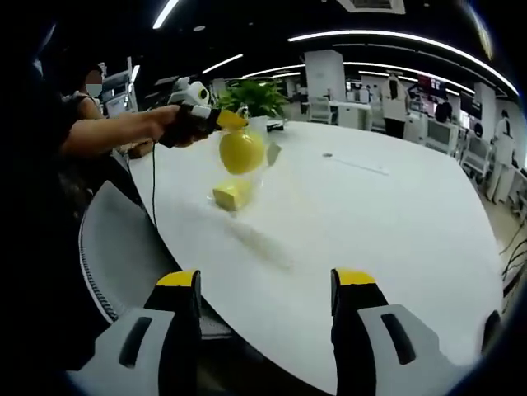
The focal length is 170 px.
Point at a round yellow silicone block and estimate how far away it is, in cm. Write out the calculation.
Location: (242, 148)
Edge pixels: (242, 131), (242, 173)
Size in the image = 173 - 131 = 42 px
True size ~ 7.0 cm
Depth = focal length * true size / size in the image = 170 * 7.0 / 42 = 28.3 cm
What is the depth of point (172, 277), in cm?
8.5
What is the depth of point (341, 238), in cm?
29.2
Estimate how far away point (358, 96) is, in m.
4.114
